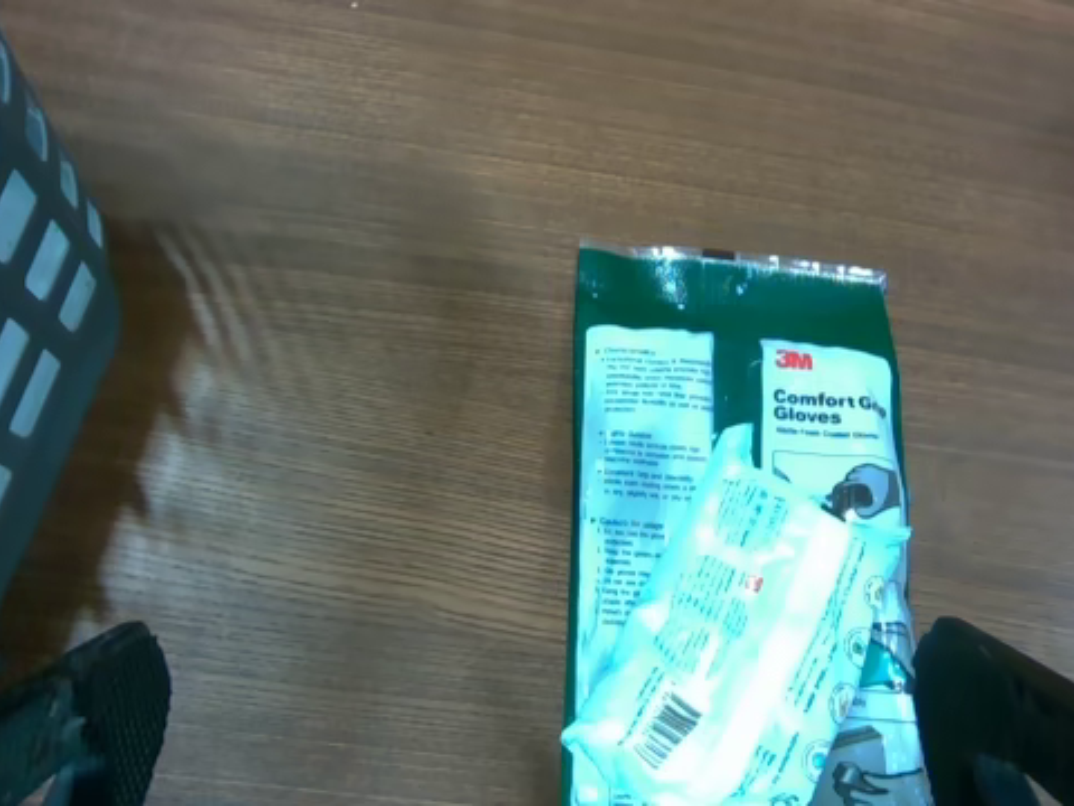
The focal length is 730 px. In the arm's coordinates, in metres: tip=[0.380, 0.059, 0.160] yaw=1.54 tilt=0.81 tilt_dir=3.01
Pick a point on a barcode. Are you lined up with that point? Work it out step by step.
Barcode: pixel (674, 719)
Spot straight below the gripper: (495, 666)
Offset right in the picture ≈ 0.054 m
Offset up in the picture ≈ -0.015 m
Picture right, in the arm's axes = (cos(yaw), sin(yaw)) = (cos(1.54), sin(1.54)) = (0.031, 1.000)
Picture up, in the arm's axes = (-sin(yaw), cos(yaw)) = (-1.000, 0.031)
Move = offset right · picture right + offset up · picture up = 0.054 · (0.031, 1.000) + (-0.015) · (-1.000, 0.031) = (0.017, 0.054) m
Goal = tip + move = (0.380, 0.059) + (0.017, 0.054) = (0.397, 0.113) m
Length of the move = √(0.017² + 0.054²) = 0.057 m
Lined up (within 0.02 m)? 0.057 ≥ 0.02, so no
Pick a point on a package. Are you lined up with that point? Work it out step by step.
Package: pixel (730, 672)
Spot straight below the gripper: (495, 666)
Offset right in the picture ≈ 0.072 m
Offset up in the picture ≈ -0.002 m
Picture right, in the arm's axes = (cos(yaw), sin(yaw)) = (cos(1.54), sin(1.54)) = (0.031, 1.000)
Picture up, in the arm's axes = (-sin(yaw), cos(yaw)) = (-1.000, 0.031)
Move = offset right · picture right + offset up · picture up = 0.072 · (0.031, 1.000) + (-0.002) · (-1.000, 0.031) = (0.004, 0.072) m
Goal = tip + move = (0.380, 0.059) + (0.004, 0.072) = (0.384, 0.131) m
Length of the move = √(0.004² + 0.072²) = 0.072 m
Lined up (within 0.02 m)? 0.072 ≥ 0.02, so no
